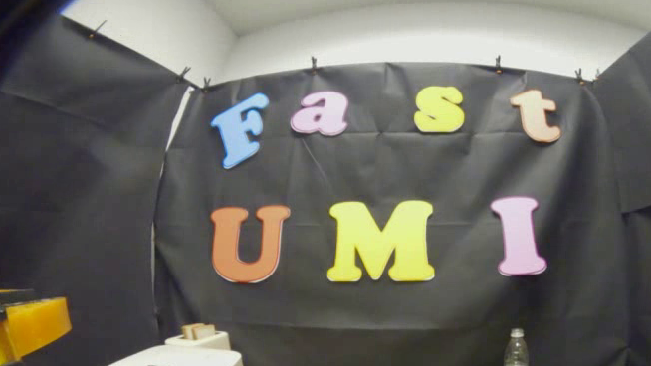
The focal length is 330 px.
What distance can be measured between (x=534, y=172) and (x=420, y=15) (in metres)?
1.38

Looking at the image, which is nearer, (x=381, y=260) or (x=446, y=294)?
(x=446, y=294)

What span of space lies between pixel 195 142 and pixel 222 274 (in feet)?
2.07

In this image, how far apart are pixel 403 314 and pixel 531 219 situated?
54.1 cm

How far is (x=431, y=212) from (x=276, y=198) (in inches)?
21.25

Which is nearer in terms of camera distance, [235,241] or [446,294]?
[446,294]

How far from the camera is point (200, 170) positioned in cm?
124.3

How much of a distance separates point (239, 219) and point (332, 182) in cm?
36.5

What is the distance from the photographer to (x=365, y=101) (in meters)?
1.21

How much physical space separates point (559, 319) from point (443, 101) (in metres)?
0.98

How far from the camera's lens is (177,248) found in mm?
1118

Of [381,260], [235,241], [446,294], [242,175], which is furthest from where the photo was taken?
[242,175]

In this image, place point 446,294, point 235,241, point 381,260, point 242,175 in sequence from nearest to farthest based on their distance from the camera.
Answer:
point 446,294 → point 381,260 → point 235,241 → point 242,175

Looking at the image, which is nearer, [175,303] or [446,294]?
[446,294]

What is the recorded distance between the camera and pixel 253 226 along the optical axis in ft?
3.66

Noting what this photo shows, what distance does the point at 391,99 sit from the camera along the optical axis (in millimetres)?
1185

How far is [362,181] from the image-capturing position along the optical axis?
43.50 inches

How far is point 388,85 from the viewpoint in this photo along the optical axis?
1.21 metres

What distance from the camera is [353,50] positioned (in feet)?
5.00

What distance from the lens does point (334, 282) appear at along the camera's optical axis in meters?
0.99

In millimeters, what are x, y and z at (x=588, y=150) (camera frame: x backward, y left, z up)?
(-895, -927, 202)

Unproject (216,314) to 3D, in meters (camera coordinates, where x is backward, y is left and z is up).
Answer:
(-1.004, 0.414, -0.479)

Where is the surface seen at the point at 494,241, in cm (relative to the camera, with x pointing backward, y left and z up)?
(-88.5, -52.0, -19.4)
